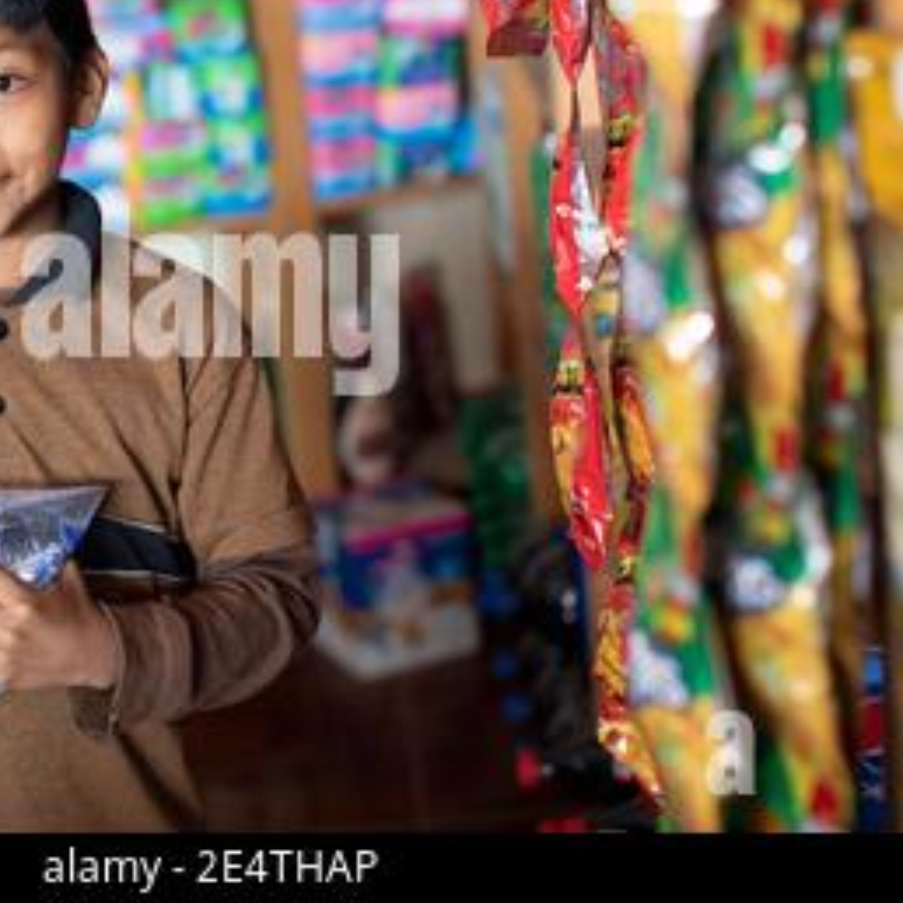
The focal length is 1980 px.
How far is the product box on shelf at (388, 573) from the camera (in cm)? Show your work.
Edge pixels: (395, 490), (395, 676)
Actual span ≈ 30.5 cm
Span in pixels = 676 − 490 = 186 px
Depth = focal length × actual span / span in pixels = 1980 × 30.5 / 186 = 324.7 cm
